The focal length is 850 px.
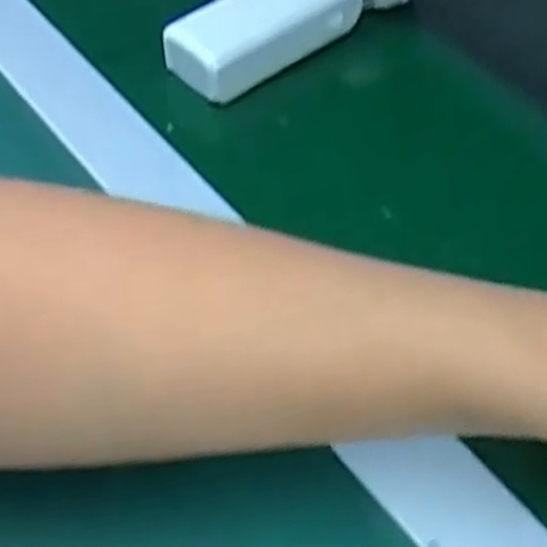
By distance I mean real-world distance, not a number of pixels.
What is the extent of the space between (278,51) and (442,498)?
0.251 meters

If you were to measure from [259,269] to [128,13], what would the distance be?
0.683m

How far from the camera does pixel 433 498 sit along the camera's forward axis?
0.292 meters

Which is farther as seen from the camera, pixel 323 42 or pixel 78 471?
pixel 323 42

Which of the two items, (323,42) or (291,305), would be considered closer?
(291,305)

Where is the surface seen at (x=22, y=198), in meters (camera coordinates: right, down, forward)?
(-0.074, -0.022, 0.252)

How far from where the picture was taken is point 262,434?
26.4cm

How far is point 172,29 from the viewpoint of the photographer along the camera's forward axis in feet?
1.427

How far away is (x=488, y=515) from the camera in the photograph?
29.1 centimetres

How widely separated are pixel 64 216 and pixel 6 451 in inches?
2.91

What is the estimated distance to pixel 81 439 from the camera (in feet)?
0.863

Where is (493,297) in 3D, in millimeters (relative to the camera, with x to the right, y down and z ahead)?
(64, 7, 248)

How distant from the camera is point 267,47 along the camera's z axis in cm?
43.9

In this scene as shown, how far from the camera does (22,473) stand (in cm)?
26.5

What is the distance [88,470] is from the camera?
267 millimetres

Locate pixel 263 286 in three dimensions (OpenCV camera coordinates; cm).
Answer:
(-0.3, 0.4, 24.9)

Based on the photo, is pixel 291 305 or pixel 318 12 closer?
pixel 291 305

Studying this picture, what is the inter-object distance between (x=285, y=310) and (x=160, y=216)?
0.048 metres

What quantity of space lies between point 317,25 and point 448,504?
267 millimetres

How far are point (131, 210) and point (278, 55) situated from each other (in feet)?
0.705

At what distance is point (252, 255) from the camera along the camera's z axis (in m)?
0.250
